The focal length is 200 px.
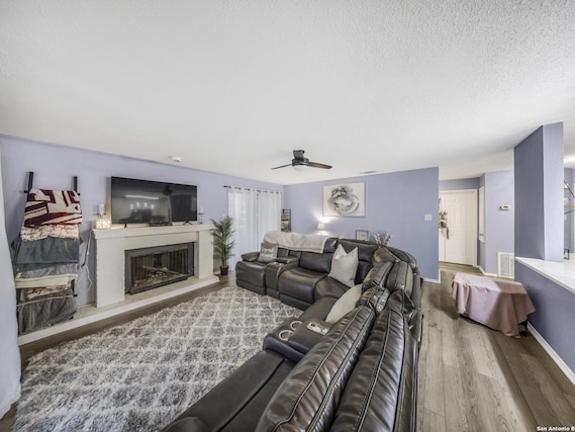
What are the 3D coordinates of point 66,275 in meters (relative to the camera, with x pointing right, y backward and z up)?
(-2.60, -2.58, -0.71)

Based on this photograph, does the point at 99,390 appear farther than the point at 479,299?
No

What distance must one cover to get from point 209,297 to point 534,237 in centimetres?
425

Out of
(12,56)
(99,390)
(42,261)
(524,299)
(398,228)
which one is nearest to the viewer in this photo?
(12,56)

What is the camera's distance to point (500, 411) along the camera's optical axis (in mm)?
1291

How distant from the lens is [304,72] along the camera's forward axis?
1282mm

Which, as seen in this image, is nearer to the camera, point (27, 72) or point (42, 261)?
point (27, 72)

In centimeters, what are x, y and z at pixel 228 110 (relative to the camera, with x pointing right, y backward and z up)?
(-50, -181, 92)

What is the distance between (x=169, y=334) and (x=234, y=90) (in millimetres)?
2534

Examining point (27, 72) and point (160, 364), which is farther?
point (160, 364)

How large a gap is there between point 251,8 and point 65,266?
134 inches

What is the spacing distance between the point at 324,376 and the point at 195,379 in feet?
5.12

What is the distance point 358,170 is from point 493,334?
10.3 ft

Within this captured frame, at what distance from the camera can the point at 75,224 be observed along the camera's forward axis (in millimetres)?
2795

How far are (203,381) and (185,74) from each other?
227 centimetres

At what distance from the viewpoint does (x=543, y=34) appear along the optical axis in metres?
0.92

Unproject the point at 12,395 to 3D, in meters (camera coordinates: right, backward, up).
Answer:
(-1.97, -1.60, -1.29)

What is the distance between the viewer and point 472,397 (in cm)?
141

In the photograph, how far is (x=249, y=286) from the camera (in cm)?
349

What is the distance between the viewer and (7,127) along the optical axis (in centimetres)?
234

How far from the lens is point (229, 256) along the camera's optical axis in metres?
4.60

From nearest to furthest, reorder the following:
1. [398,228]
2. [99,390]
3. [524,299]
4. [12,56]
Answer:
[12,56]
[99,390]
[524,299]
[398,228]

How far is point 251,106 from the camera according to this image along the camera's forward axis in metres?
1.72
